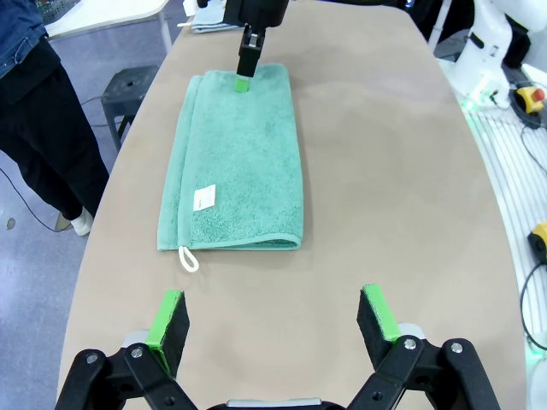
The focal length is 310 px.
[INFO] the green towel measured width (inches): 7.3
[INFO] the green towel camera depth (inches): 16.7
